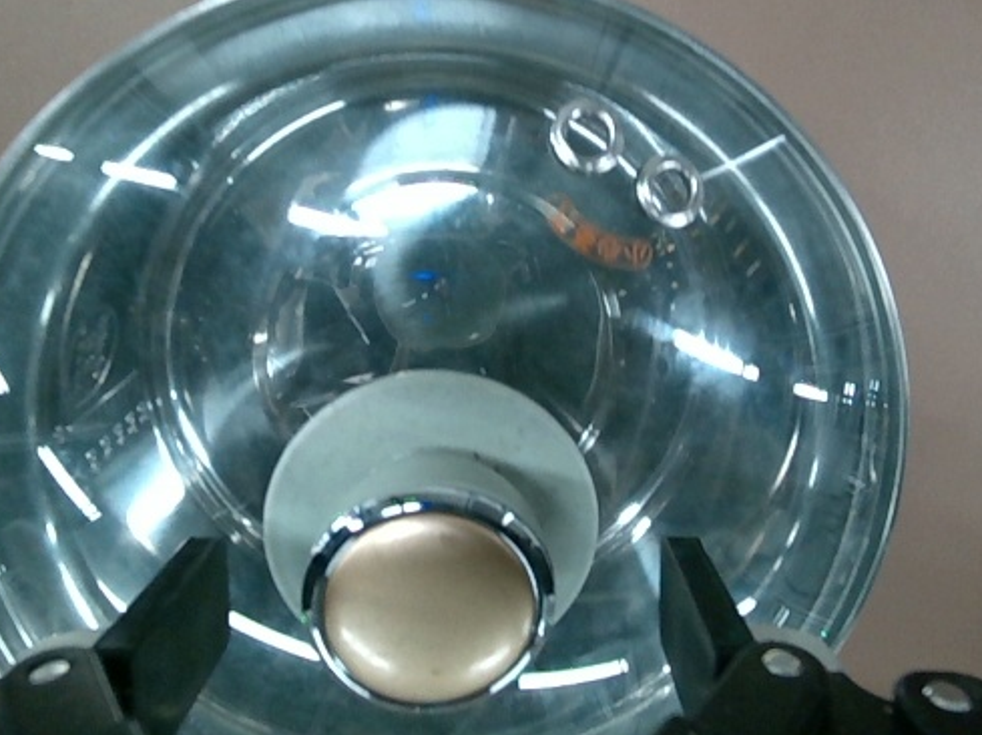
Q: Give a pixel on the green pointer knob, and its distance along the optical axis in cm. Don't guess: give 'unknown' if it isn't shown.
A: unknown
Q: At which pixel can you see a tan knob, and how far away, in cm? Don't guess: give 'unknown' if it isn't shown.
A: column 428, row 601, 13.3 centimetres
